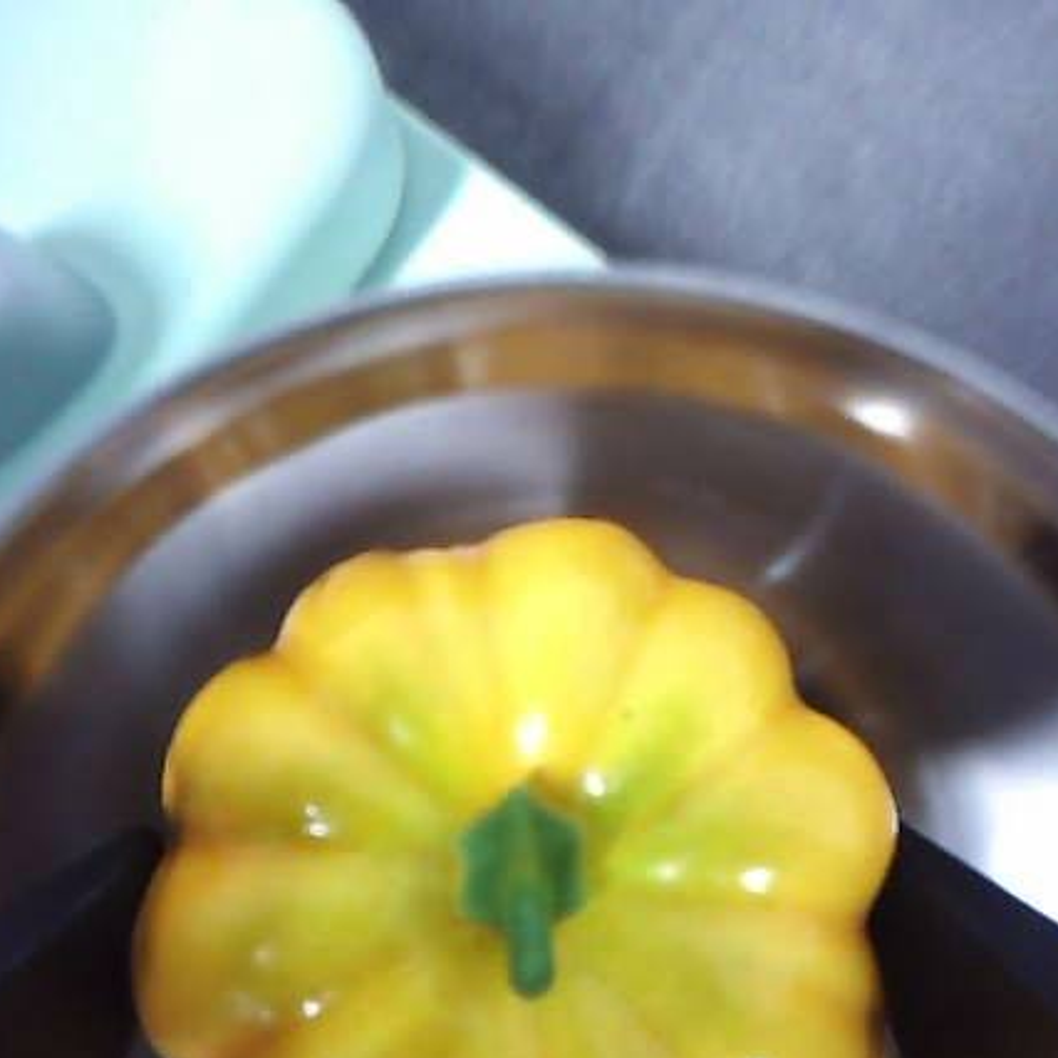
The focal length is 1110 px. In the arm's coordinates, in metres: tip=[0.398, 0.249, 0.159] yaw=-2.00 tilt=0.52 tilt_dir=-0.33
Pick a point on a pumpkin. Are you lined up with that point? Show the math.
Pumpkin: pixel (526, 856)
Spot straight below the gripper: (516, 859)
Gap right in the image ~ 0.001 m
Gap up in the image ~ 0.004 m
Image right, in the arm's axes = (cos(yaw), sin(yaw)) = (cos(-2.00), sin(-2.00)) = (-0.416, -0.909)
Image up, in the arm's axes = (-sin(yaw), cos(yaw)) = (0.909, -0.416)
Move = gap right * image right + gap up * image up = 0.001 * (-0.416, -0.909) + 0.004 * (0.909, -0.416) = (0.003, -0.003) m
New position = tip + move = (0.398, 0.249) + (0.003, -0.003) = (0.401, 0.246) m
Length of the move = sqrt(0.003**2 + (-0.003)**2) = 0.004 m
Lined up (within 0.02 m)? 0.004 < 0.02, so yes
